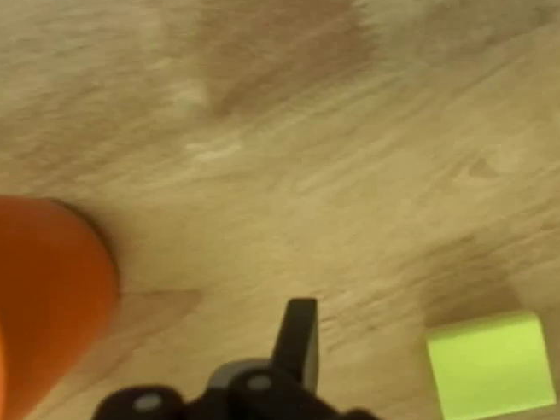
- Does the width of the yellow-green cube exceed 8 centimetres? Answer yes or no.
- no
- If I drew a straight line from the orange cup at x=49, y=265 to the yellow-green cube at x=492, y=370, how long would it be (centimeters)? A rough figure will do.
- 13 centimetres
